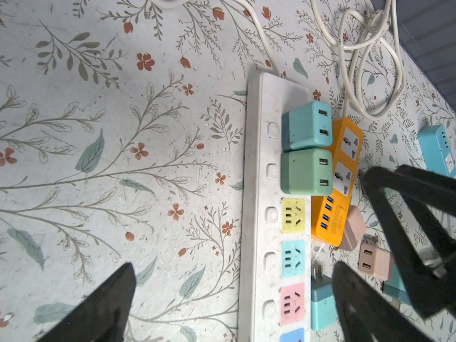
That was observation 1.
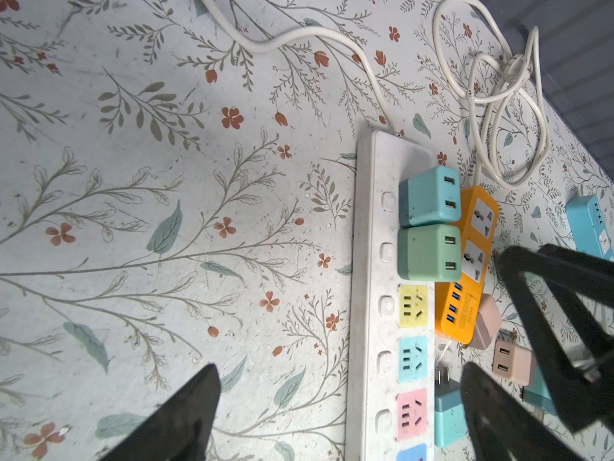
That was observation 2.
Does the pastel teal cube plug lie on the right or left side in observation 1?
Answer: right
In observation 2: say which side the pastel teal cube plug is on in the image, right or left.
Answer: right
